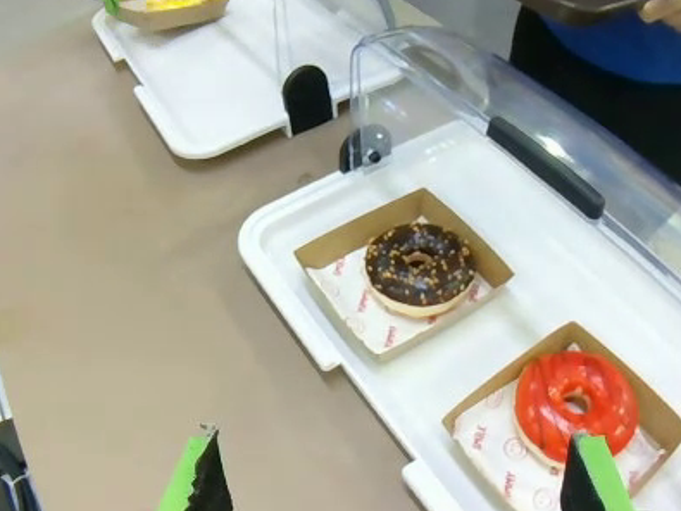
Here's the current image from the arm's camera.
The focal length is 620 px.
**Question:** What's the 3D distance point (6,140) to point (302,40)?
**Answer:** 16.2 inches

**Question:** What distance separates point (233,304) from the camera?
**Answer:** 21.5 inches

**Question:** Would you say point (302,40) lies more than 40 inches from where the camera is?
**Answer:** no

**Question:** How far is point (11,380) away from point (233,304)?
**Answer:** 8.8 inches

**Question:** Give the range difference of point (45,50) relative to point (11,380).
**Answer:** 14.8 inches

